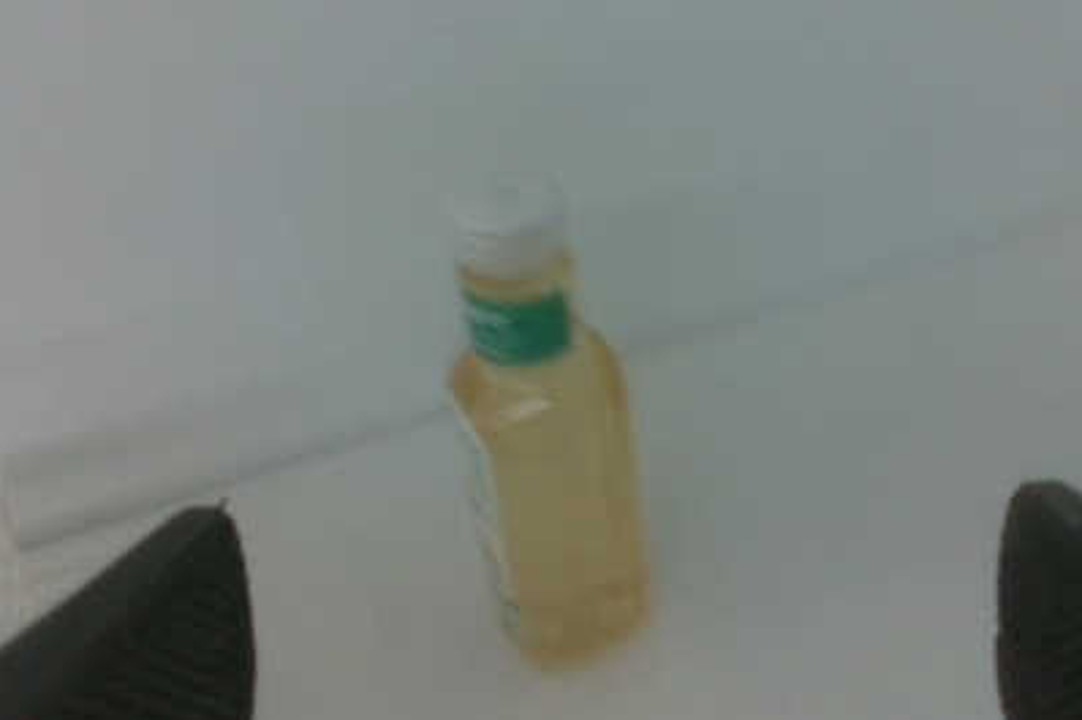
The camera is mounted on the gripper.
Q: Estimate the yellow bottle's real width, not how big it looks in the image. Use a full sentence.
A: To fit around the yellow bottle, the fingers should spread 6.1 cm.
